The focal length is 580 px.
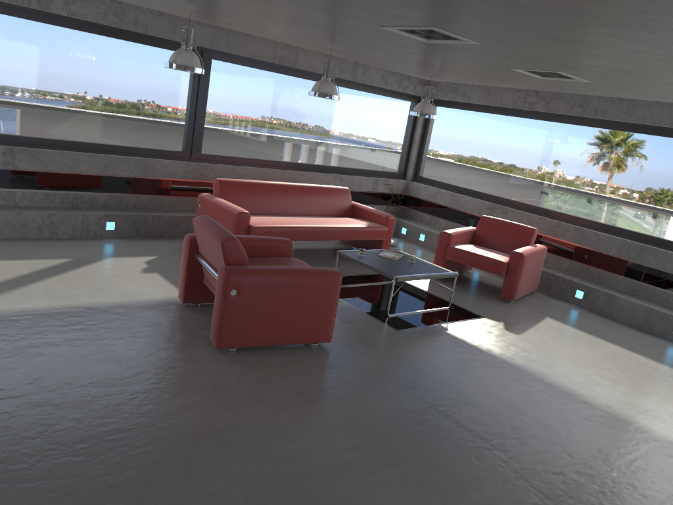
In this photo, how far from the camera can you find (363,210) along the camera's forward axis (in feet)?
28.2

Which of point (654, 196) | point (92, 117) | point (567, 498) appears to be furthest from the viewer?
point (654, 196)

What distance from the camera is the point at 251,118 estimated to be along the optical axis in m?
8.42

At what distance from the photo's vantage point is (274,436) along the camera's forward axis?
350cm

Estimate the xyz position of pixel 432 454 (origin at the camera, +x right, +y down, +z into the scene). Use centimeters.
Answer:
(60, 125, 362)

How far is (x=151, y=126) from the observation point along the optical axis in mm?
7541

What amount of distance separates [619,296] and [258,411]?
18.0ft

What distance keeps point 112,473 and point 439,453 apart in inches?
75.2

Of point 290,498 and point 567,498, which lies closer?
point 290,498

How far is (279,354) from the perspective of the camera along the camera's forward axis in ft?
15.3

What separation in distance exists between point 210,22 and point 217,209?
2093 mm

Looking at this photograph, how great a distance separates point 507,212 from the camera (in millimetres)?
9050

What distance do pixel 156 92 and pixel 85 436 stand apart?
5332 millimetres

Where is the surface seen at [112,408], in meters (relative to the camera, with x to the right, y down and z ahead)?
(-1.35, 0.94, 3.51)

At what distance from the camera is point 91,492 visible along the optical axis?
9.12 ft

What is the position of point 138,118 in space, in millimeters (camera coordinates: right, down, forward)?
(-2516, -1706, 7400)

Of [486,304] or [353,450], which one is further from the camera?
[486,304]

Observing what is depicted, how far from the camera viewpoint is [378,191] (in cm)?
1023

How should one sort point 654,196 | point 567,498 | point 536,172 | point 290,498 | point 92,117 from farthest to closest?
point 536,172 > point 654,196 > point 92,117 > point 567,498 > point 290,498

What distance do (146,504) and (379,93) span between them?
8.12 metres

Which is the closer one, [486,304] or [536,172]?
[486,304]

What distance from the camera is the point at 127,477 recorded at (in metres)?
2.92

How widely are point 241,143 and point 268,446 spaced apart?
5.80m
